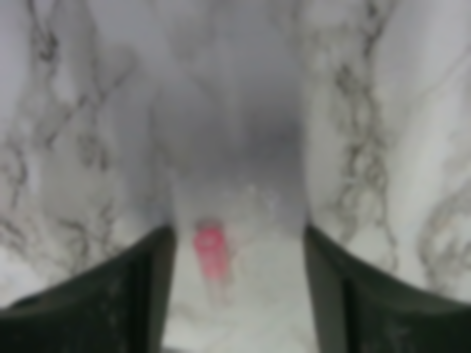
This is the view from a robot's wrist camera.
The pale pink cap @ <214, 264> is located 2.3 cm from the end effector's fingertips.
